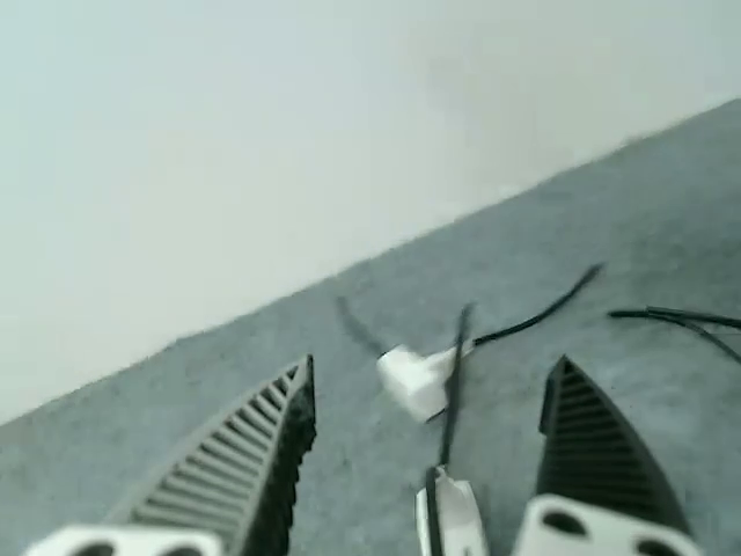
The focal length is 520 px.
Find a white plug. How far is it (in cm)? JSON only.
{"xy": [412, 379], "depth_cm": 32.8}
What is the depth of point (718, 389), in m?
0.287
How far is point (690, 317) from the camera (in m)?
0.333
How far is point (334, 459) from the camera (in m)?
0.332
